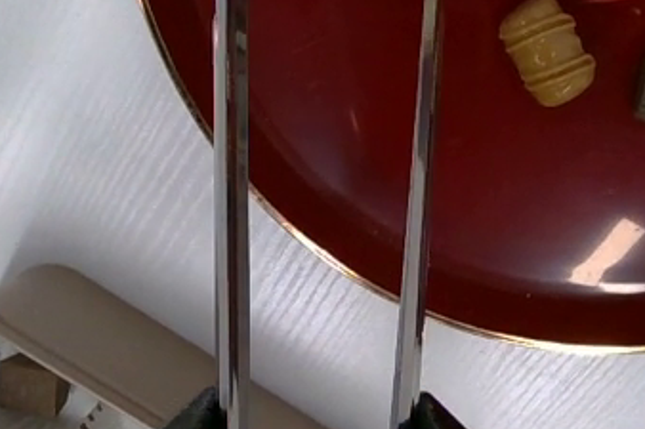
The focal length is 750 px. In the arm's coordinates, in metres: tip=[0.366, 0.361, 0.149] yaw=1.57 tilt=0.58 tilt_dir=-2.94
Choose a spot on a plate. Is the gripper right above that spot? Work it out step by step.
Plate: at (479, 214)
Spot straight below the gripper: (361, 271)
Offset right in the picture ≈ 0.038 m
Offset up in the picture ≈ 0.017 m
Picture right, in the arm's axes = (cos(yaw), sin(yaw)) = (cos(1.57), sin(1.57)) = (0.001, 1.000)
Picture up, in the arm's axes = (-sin(yaw), cos(yaw)) = (-1.000, 0.001)
Move = offset right × picture right + offset up × picture up = 0.038 × (0.001, 1.000) + 0.017 × (-1.000, 0.001) = (-0.017, 0.038) m
Target = tip + move = (0.366, 0.361) + (-0.017, 0.038) = (0.349, 0.399) m
Length of the move = √((-0.017)² + 0.038²) = 0.042 m
Lined up (within 0.02 m)? 0.042 ≥ 0.02, so no
